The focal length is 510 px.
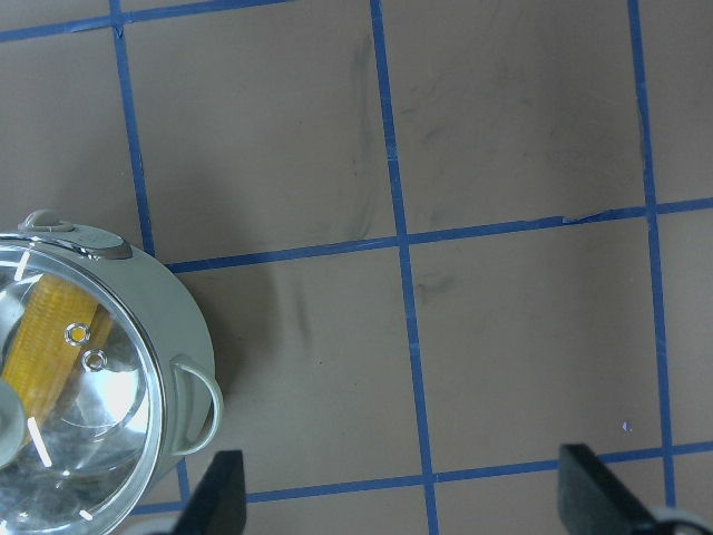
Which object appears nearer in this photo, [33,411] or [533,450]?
[33,411]

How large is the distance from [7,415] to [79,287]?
9.6 cm

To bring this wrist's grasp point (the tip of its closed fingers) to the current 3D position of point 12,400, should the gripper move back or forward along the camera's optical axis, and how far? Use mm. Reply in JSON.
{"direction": "forward", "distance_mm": 187}

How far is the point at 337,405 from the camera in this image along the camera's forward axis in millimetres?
506

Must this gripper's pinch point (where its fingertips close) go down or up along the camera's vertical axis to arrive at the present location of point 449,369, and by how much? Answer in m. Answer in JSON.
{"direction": "down", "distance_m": 0.043}

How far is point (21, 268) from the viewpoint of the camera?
0.393 m

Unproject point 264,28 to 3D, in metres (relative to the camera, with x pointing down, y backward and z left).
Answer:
(-0.219, -0.478, 0.092)

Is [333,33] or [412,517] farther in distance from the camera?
[412,517]

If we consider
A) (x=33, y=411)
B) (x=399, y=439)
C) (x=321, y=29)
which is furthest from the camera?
(x=399, y=439)

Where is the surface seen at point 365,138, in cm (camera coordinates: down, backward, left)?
(-11.8, -48.5, -0.2)

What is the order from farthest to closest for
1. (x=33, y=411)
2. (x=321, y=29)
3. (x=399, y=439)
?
(x=399, y=439), (x=321, y=29), (x=33, y=411)

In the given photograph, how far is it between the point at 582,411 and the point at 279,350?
0.302 meters

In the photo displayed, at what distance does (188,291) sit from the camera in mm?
499

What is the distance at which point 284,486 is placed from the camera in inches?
20.25

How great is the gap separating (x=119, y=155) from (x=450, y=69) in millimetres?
323

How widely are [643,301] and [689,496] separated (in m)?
0.203

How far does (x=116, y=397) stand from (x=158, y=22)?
0.345m

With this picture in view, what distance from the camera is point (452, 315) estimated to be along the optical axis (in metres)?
0.497

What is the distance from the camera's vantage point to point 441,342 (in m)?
0.499

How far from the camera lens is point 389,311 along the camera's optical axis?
1.633ft

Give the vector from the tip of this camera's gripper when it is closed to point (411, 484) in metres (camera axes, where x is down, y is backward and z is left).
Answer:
(0.159, -0.352, -0.037)

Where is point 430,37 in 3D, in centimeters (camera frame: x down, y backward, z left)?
(-21.0, -47.6, -6.2)

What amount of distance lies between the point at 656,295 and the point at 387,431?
29.1cm

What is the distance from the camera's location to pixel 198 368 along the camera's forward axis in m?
0.386

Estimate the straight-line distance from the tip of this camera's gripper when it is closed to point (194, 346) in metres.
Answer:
0.312

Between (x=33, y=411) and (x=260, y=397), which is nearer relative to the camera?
(x=33, y=411)

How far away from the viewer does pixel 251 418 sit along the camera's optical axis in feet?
1.670
